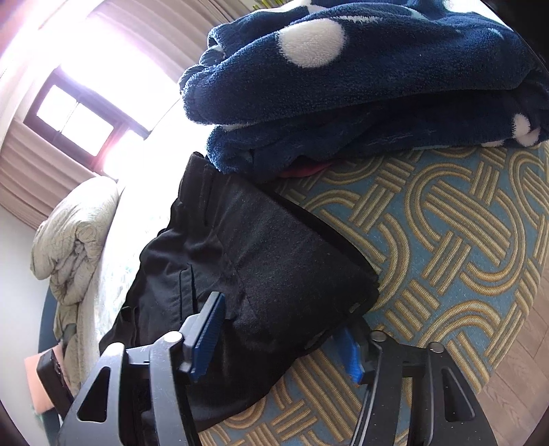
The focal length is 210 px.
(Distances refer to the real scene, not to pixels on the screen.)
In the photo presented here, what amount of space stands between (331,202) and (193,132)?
0.46m

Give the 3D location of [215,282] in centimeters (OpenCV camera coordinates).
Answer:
(-4.7, 3.3, 15.8)

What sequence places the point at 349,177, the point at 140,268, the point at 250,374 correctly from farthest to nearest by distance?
the point at 140,268 → the point at 349,177 → the point at 250,374

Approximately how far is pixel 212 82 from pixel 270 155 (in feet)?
0.20

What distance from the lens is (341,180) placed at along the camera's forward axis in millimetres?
147

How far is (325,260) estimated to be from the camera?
0.09 meters

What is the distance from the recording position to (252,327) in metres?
0.11

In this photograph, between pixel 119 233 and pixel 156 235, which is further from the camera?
pixel 119 233

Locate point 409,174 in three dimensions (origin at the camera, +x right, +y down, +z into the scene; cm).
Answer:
(9.0, -4.4, 11.6)

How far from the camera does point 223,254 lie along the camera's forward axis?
0.536ft

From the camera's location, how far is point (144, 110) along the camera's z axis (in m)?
1.69

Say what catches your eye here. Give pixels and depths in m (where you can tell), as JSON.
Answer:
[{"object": "pants", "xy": [261, 261], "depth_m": 0.111}, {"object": "bright window", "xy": [76, 120]}, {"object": "rumpled duvet", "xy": [72, 233]}]

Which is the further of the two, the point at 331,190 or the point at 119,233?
the point at 119,233

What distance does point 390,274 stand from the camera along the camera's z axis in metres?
0.10

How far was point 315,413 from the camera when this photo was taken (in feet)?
0.30

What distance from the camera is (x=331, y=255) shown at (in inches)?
3.55

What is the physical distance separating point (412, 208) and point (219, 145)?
0.13 meters

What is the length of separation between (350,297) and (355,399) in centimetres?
6.2
